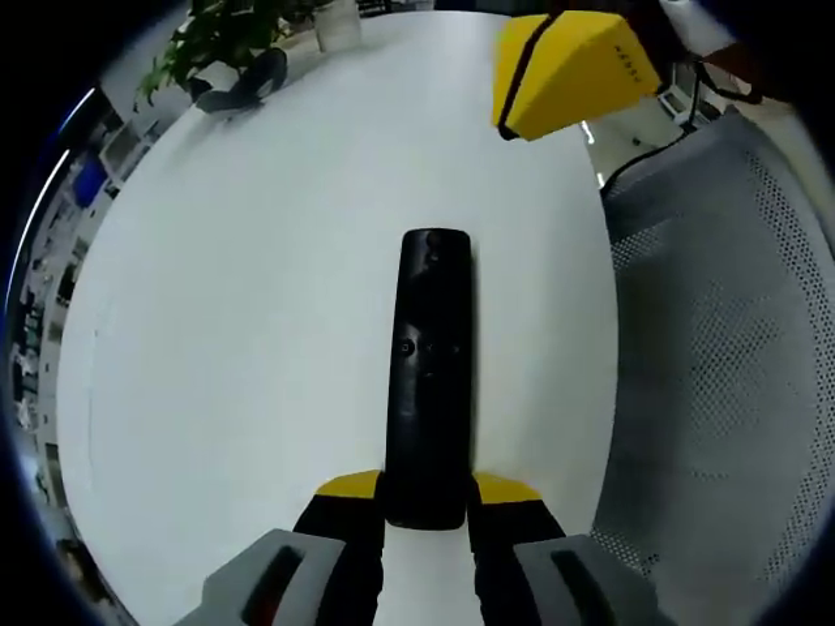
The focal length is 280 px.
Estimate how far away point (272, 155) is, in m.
0.196
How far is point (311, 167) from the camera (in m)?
0.184
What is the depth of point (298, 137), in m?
0.201
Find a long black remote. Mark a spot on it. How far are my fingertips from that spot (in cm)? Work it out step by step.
Where the fingertips would meet: at (426, 440), depth ≈ 12.4 cm
Long black remote: at (431, 378), depth ≈ 11.8 cm
Forward = object depth - fingertip depth = 11.8 - 12.4 = -0.6 cm
Right of the fingertips ≈ 0.2 cm
Down from the fingertips ≈ -3.1 cm
Distance = sqrt(forward^2 + right^2 + down^2) = sqrt((-0.6)^2 + 0.2^2 + (-3.1)^2) = 3.2 cm
